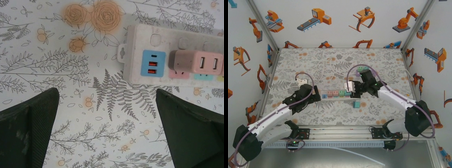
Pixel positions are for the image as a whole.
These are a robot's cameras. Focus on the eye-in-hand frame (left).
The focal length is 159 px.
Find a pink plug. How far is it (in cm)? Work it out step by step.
Location: (195, 63)
Endpoints: (197, 73), (199, 51)
Size in pixels = √((199 - 197)² + (73 - 51)²) = 22 px
Real size ≈ 2.4 cm
Depth = focal length · real size / size in pixels = 159 · 2.4 / 22 = 17.3 cm
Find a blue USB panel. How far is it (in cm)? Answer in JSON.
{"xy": [153, 63], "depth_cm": 21.0}
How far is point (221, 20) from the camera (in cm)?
26.2
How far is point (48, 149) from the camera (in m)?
0.220
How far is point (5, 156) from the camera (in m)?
0.074
